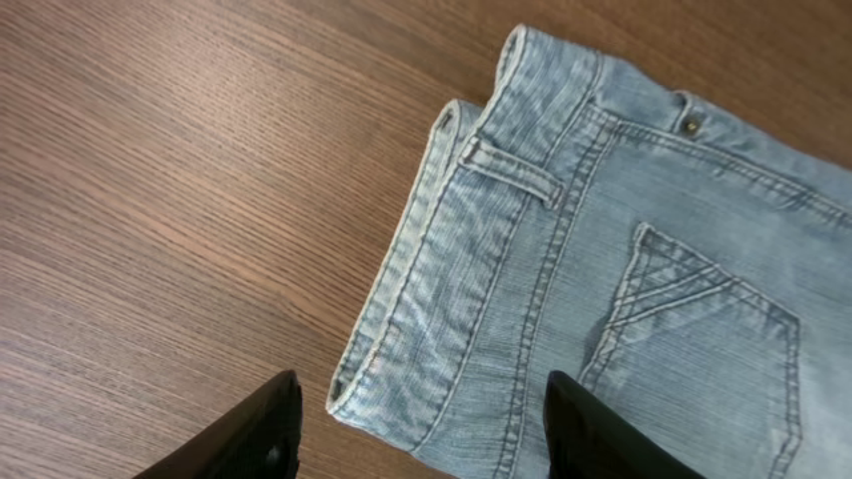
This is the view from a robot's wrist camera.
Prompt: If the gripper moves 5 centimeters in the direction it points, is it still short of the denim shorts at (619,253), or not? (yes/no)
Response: yes

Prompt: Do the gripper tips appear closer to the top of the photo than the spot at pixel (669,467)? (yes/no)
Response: yes

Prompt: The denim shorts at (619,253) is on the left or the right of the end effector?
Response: right

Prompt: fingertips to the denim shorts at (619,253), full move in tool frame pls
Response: 9.3 centimeters to the right / 2.4 centimeters down / 11.2 centimeters forward

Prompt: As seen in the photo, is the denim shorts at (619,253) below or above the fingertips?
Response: above

